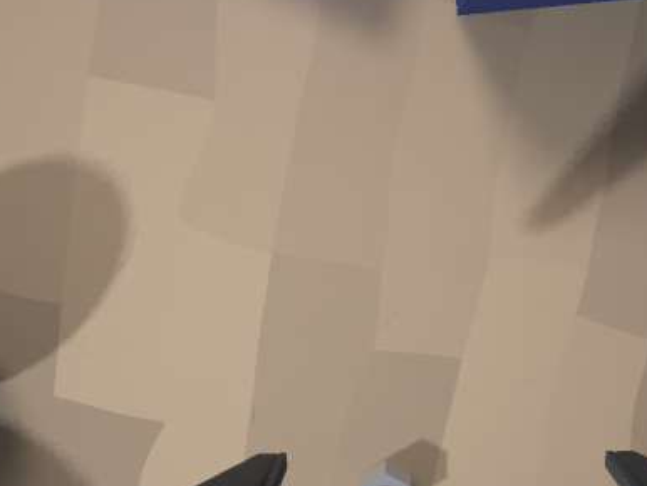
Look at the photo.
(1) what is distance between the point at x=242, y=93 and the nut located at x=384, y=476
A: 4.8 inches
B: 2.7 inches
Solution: A
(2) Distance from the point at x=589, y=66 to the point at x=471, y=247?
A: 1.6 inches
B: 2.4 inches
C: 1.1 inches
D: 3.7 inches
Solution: B
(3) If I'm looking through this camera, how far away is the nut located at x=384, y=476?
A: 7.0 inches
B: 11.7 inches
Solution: A
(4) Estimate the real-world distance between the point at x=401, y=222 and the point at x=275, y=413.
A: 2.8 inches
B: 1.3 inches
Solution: A
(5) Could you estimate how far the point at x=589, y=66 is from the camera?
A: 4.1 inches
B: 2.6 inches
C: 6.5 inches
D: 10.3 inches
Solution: C
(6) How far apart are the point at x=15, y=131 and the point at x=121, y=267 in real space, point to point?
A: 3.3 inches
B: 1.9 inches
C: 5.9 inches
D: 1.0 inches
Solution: B
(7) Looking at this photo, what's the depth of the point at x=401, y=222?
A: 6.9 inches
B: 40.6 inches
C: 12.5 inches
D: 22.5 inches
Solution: A
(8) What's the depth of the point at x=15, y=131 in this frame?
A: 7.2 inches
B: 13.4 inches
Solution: A
